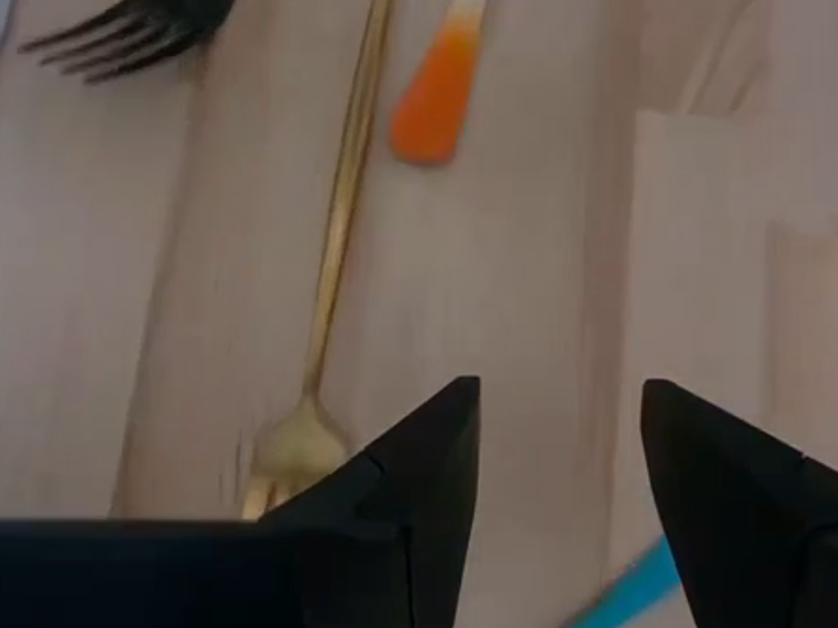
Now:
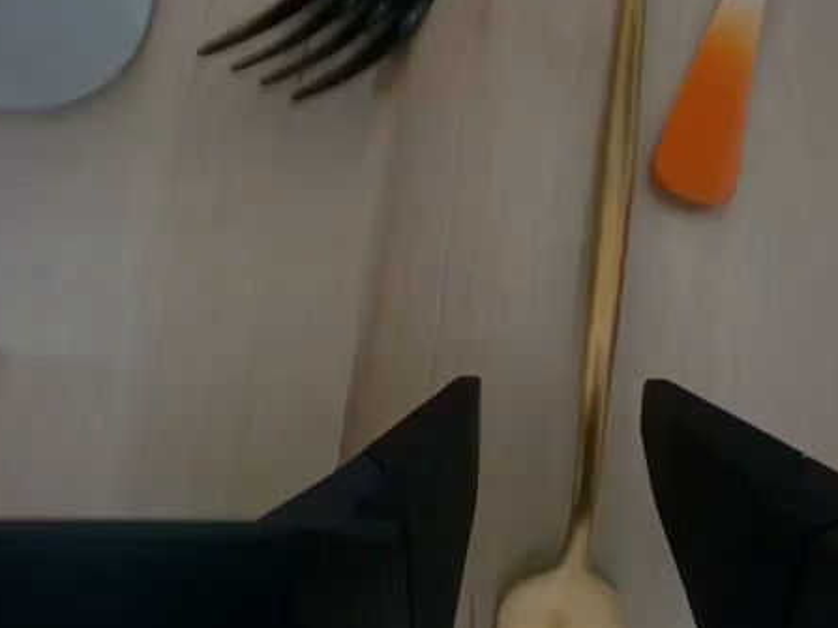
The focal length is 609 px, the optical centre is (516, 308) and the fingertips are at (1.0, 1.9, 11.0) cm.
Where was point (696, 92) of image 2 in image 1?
[428, 74]
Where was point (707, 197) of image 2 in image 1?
[433, 158]
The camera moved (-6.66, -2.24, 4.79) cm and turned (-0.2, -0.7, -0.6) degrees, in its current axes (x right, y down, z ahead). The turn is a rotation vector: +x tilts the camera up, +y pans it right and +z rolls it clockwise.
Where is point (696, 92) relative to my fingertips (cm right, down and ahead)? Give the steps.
Match in image 1: (428, 74)
Lens distortion: small
With the camera's turn undone = (428, 74) rotated by (0.2, 0.7, 0.6) degrees = (438, 71)
Parallax in x = 438 - 696 = -258 px
Pixels from centre = 438 - 516 = -78 px
Depth = (focal length · move right - pixels from centre · move ahead) / parallax = (609 · (-6.66) - (-78) · 4.79) / (-258) = (-4055.94 - (-373.62)) / (-258) = -3682.32 / (-258) = 14.3 cm
Right of the camera = (x - centre x) · depth / focal length = (696 - 516) · 14.3 / 609 = 4.2 cm
Down from the camera = (y - centre y) · depth / focal length = (92 - 308) · 14.3 / 609 = -5.1 cm
From the fingertips = (right, down, depth) - fingertips = (4.2, -5.1, 14.3) - (1.0, 1.9, 11.0) = (3.2, -7.0, 3.3) cm
Between the fingers? no
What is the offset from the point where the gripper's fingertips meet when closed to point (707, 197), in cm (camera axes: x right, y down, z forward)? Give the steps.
Match in image 1: (433, 158)
Lens distortion: small
With the camera's turn undone = (433, 158) rotated by (0.2, 0.7, 0.6) degrees = (442, 155)
Parallax in x = 442 - 707 = -265 px
Pixels from centre = 442 - 516 = -74 px
Depth = (focal length · move right - pixels from centre · move ahead) / parallax = (609 · (-6.66) - (-74) · 4.79) / (-265) = (-4055.94 - (-354.46)) / (-265) = -3701.48 / (-265) = 14.0 cm
Right of the camera = (x - centre x) · depth / focal length = (707 - 516) · 14.0 / 609 = 4.4 cm
Down from the camera = (y - centre y) · depth / focal length = (197 - 308) · 14.0 / 609 = -2.6 cm
From the fingertips = (right, down, depth) - fingertips = (4.4, -2.6, 14.0) - (1.0, 1.9, 11.0) = (3.4, -4.5, 3.0) cm
Between the fingers? no
